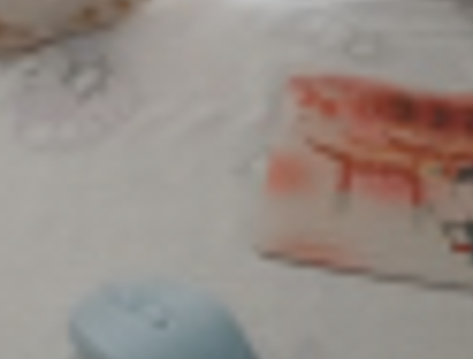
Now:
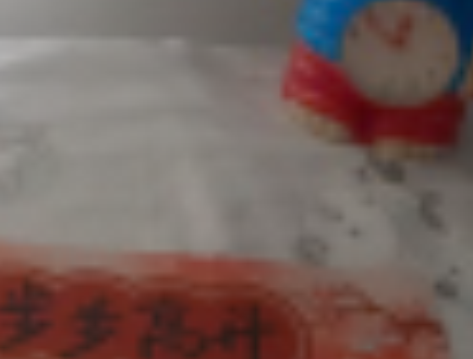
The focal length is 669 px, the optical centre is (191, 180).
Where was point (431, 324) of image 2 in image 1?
out of view
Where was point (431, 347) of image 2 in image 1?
out of view
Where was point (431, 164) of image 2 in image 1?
out of view
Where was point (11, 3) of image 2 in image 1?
out of view
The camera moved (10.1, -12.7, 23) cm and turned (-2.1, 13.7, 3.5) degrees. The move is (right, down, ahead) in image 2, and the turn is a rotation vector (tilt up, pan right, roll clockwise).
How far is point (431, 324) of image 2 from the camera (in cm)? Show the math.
Match in image 1: out of view, so can't triangulate
Depth by eye ≈ 27.7 cm
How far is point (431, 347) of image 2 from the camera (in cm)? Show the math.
Match in image 1: out of view, so can't triangulate
Depth by eye ≈ 26.7 cm
